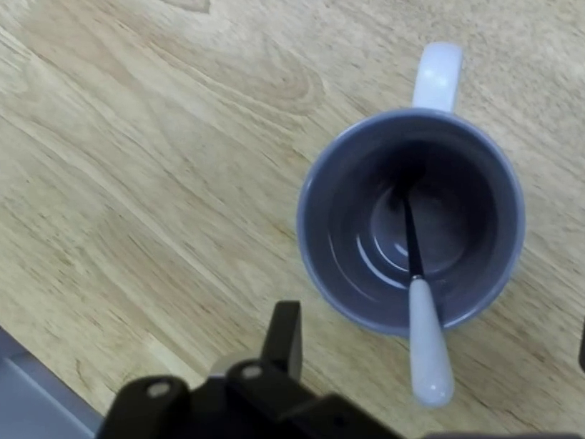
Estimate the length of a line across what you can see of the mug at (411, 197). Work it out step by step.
True size ≈ 8.2 cm
Opposite edges: (300, 246), (506, 157)
Size in the image = √((506 - 300)² + (246 - 157)²) = 224 px
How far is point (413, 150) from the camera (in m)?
0.24
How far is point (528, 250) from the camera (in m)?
0.31
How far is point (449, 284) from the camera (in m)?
0.24
